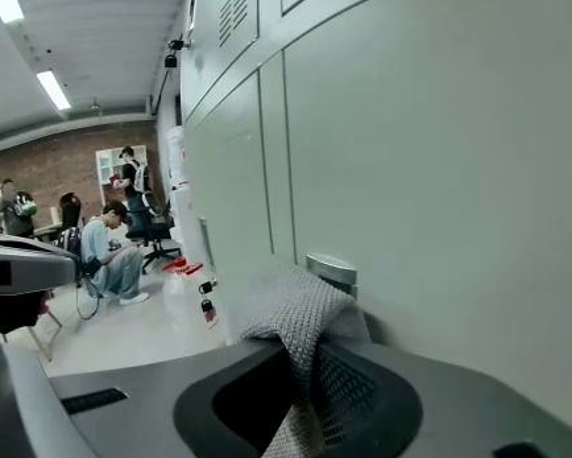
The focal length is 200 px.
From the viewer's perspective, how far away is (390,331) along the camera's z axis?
0.100m

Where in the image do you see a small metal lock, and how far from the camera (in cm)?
(331, 273), 12.7 cm

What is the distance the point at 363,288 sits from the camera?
11.0 cm

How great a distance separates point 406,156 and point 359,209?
1.43 inches

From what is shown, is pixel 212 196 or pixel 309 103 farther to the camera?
pixel 212 196

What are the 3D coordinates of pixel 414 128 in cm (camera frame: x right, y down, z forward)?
(5.4, -4.3, 6.9)

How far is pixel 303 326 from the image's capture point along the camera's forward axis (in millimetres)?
93

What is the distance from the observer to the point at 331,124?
102 millimetres

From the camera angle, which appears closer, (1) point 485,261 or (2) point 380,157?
(1) point 485,261

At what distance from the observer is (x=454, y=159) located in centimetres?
6.0

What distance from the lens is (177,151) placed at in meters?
1.569

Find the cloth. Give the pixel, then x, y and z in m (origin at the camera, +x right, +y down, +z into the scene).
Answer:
(297,317), at (0.005, 0.045, 0.096)

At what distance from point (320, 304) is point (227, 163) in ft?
0.595

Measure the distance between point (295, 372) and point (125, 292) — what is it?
6.864 feet

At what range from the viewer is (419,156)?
0.071m

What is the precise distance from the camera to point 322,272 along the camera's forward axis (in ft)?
0.437

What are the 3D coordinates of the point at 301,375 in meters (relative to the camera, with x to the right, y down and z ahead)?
(0.006, 0.074, 0.087)

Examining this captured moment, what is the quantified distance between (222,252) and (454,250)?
289 millimetres
